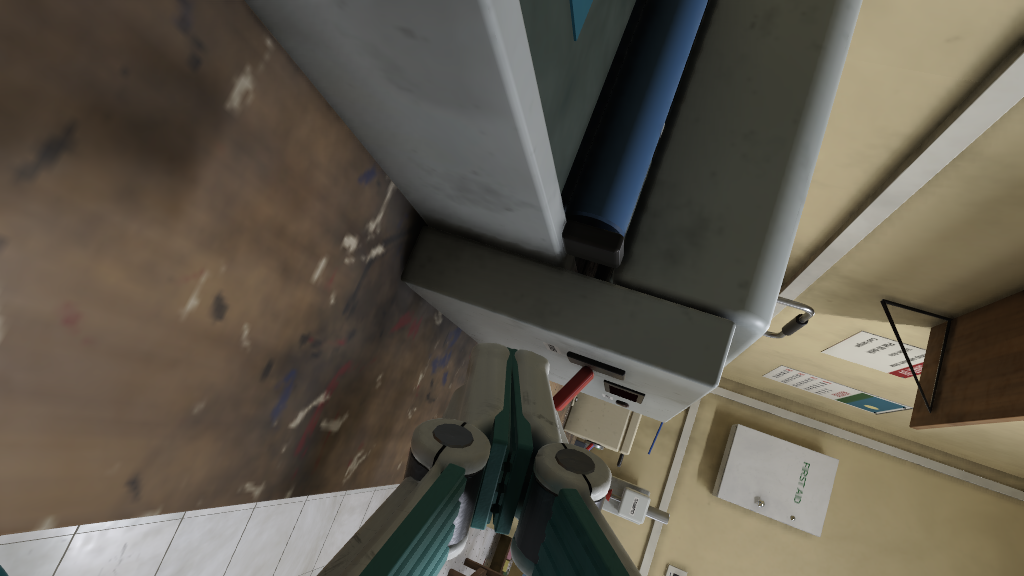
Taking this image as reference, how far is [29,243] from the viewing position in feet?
0.49

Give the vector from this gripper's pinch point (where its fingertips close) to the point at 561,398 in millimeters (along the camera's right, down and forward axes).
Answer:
(35, 38, 199)

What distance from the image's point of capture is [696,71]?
36.0cm

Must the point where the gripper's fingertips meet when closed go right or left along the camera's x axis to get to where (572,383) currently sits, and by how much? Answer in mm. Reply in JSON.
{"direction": "right", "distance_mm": 42}

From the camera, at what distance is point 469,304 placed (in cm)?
34.5

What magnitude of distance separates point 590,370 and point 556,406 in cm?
3.2

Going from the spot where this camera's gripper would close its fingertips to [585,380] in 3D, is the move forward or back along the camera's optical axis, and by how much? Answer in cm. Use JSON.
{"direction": "forward", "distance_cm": 20.0}

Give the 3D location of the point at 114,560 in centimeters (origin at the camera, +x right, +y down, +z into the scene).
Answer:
(-89.0, 61.0, 126.0)

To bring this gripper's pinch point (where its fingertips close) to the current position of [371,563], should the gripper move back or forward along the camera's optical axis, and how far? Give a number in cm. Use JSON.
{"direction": "back", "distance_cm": 8.6}

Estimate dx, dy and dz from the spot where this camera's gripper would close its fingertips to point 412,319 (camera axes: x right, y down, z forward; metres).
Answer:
(-0.067, -0.012, 0.227)

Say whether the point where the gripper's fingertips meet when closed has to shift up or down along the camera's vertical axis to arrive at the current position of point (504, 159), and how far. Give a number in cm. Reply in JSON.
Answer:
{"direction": "up", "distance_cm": 8.6}

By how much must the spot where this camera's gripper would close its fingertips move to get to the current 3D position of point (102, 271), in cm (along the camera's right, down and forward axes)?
(-12.2, -3.9, 0.3)

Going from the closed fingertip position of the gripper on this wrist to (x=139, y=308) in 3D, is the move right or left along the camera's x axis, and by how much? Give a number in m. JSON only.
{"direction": "left", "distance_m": 0.122}

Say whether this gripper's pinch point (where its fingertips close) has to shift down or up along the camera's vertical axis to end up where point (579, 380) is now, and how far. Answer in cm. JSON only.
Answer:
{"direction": "down", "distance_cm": 2.6}

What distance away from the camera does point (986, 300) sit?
1.18m

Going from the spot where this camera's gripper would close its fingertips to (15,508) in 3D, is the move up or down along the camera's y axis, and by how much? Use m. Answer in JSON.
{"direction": "down", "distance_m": 0.032}

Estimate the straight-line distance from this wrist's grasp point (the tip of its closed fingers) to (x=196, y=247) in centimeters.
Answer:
12.5

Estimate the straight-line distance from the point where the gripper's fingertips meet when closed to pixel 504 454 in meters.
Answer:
0.04
